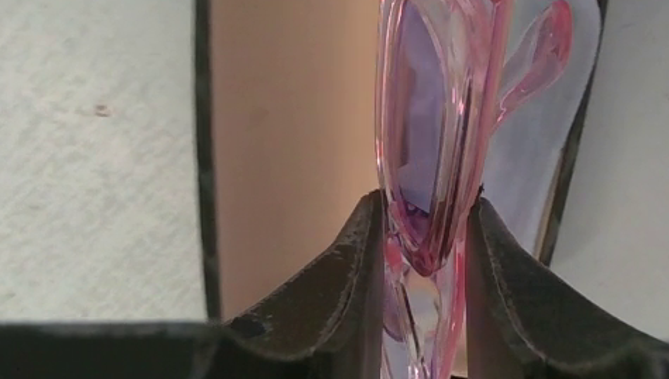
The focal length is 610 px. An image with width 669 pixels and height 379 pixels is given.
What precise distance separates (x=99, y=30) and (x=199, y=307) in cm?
11.0

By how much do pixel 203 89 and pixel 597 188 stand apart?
143mm

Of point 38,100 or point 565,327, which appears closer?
point 565,327

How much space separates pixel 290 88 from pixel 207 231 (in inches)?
1.88

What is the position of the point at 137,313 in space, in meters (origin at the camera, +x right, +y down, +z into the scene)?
(-0.074, 0.047, 0.254)

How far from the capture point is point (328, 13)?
166 millimetres

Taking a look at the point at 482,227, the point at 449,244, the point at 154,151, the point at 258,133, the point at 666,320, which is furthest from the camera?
the point at 666,320

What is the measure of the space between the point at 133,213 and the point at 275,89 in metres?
0.093

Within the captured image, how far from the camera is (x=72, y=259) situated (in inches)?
9.59

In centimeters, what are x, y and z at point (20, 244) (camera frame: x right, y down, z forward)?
(-11.2, 1.9, 24.2)

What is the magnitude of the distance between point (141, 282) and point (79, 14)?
101 mm

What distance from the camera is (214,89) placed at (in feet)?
0.515

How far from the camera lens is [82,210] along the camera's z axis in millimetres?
233

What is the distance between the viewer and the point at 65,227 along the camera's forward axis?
23.7cm

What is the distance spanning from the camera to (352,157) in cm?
19.1

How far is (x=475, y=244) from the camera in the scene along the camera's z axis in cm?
10.8

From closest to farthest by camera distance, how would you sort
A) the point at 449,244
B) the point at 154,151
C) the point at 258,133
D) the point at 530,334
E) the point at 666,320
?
the point at 530,334 < the point at 449,244 < the point at 258,133 < the point at 154,151 < the point at 666,320

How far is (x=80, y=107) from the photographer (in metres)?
0.214

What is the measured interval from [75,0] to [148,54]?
26 millimetres

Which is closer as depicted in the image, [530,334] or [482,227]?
[530,334]

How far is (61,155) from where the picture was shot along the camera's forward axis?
0.223 metres

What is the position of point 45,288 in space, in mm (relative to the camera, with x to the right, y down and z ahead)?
(-106, 36, 251)
